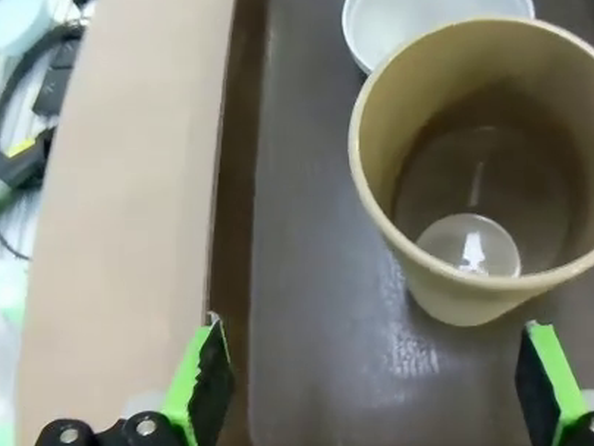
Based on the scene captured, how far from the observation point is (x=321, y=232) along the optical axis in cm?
31.4

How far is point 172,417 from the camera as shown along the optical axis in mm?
103

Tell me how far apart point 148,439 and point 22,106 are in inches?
25.74

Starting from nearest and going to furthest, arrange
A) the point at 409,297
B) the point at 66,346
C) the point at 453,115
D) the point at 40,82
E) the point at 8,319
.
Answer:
1. the point at 453,115
2. the point at 409,297
3. the point at 66,346
4. the point at 8,319
5. the point at 40,82

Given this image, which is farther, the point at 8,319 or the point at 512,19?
the point at 8,319

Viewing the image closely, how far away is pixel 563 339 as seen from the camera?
258mm

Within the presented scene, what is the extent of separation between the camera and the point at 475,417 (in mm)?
259

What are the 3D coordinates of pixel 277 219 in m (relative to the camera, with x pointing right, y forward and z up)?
(-0.012, 0.324, 0.002)

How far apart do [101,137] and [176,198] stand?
0.091m

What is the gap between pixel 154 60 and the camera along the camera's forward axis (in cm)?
40.0

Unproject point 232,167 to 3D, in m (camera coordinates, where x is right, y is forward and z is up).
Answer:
(-0.040, 0.328, 0.034)

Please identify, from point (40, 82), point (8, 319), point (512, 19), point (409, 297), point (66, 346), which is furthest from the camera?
point (40, 82)

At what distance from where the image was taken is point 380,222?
13.9 centimetres

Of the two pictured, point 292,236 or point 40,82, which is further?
point 40,82

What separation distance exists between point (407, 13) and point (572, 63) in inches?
7.73

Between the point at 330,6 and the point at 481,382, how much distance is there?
27.8cm

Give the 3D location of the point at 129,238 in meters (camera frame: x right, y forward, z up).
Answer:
(-0.114, 0.350, -0.011)

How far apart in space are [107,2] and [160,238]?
0.249 m

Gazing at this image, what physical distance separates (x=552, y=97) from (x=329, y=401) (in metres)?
0.195

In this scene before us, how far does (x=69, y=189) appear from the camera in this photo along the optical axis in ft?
1.240

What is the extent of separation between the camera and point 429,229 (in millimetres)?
291

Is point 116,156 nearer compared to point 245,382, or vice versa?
point 245,382

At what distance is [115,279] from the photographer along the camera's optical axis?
0.342 metres
